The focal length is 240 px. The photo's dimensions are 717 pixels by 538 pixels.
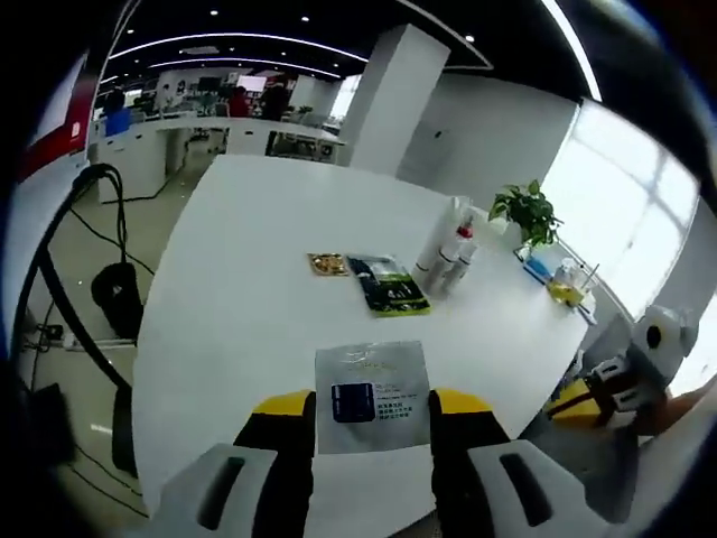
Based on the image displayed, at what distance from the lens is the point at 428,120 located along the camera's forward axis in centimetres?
291.4

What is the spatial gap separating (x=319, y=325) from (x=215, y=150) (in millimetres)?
4360

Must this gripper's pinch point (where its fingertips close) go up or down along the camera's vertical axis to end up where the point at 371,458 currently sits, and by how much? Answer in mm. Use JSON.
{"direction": "down", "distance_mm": 116}

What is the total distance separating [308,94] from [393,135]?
402.8 centimetres

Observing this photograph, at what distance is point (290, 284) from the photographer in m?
0.325

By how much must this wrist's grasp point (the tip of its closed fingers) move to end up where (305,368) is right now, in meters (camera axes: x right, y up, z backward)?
(-0.066, -0.040, -0.112)

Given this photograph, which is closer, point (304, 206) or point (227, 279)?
point (227, 279)

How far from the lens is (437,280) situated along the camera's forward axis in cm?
41.2

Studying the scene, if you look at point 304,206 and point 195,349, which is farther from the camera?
point 304,206

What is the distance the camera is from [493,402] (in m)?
0.277

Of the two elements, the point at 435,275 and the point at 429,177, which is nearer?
the point at 435,275

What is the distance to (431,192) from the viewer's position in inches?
50.89

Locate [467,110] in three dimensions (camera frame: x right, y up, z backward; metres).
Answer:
(1.350, 2.373, -2.382)

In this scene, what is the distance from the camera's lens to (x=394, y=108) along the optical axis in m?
2.159

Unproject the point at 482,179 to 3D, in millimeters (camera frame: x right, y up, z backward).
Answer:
(1394, 1280, -2472)

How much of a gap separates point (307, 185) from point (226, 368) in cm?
60.9

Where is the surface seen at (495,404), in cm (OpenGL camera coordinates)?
(18.4, -17.4, -27.6)

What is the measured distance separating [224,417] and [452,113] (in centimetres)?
375.9

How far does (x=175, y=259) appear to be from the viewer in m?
0.268

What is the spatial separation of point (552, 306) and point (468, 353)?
2.027ft

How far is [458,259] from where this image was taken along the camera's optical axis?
1.355 ft

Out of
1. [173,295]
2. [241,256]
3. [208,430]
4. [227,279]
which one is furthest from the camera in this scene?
[241,256]

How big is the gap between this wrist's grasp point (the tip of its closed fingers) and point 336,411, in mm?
30

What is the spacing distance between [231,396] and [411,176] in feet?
12.133

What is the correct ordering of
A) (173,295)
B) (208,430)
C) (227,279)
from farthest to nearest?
(227,279) → (173,295) → (208,430)

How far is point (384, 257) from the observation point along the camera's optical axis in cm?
47.0

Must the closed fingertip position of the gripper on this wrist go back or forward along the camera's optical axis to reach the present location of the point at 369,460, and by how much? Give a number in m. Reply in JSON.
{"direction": "forward", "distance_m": 0.055}
